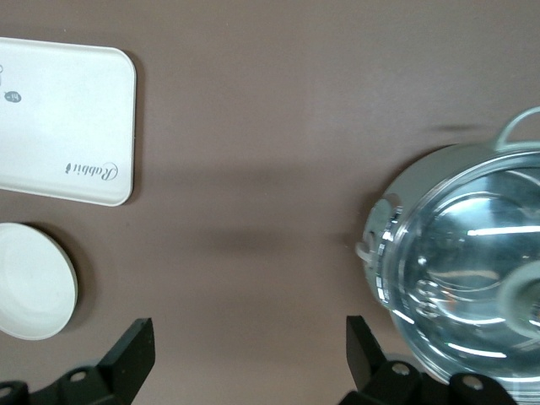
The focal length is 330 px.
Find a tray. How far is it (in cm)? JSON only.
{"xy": [68, 94], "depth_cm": 46.3}
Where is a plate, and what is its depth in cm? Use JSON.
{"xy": [38, 278], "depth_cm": 53.6}
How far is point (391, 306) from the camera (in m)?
0.323
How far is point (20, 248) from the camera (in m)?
0.527
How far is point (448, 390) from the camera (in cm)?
9.8
